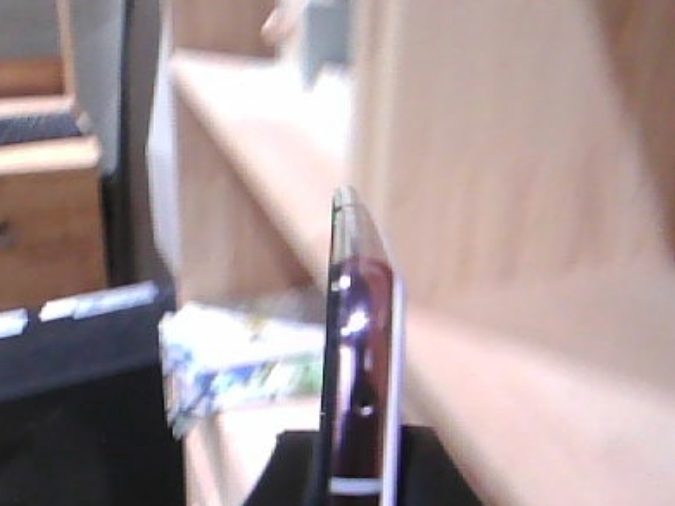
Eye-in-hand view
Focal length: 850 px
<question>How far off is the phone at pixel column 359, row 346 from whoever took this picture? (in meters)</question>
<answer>0.111 m.</answer>
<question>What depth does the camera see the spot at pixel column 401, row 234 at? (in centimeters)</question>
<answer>About 45.1 cm.</answer>
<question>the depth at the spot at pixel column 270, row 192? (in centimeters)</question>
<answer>59.4 cm or so.</answer>
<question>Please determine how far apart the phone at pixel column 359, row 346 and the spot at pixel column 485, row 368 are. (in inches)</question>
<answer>Somewhere around 12.7 in.</answer>
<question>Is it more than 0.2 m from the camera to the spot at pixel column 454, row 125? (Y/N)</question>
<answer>Y</answer>
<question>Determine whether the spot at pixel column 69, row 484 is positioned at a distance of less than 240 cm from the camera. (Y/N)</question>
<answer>Y</answer>
